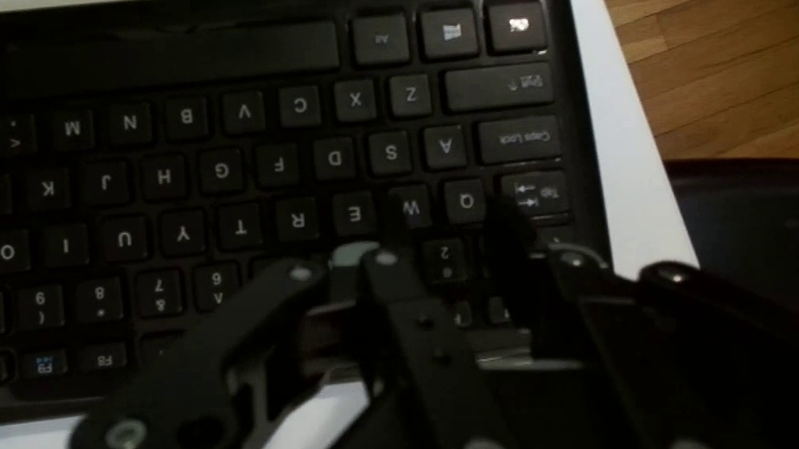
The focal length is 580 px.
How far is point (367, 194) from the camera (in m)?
0.195
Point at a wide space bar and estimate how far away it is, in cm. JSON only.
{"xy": [254, 51], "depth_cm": 19.8}
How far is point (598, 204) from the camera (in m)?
0.200
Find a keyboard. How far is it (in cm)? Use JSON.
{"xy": [91, 154], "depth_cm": 19.6}
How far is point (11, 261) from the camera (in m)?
0.190
